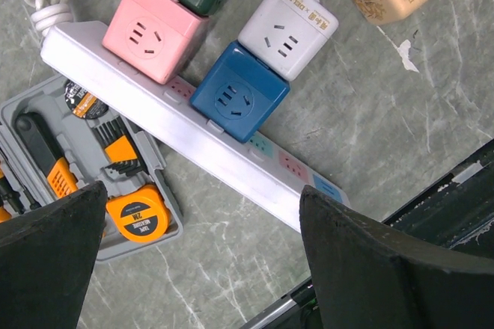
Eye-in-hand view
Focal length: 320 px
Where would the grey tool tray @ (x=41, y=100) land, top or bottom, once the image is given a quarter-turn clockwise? top
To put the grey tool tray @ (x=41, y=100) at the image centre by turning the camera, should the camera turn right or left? left
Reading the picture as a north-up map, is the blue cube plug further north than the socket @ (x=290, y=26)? no
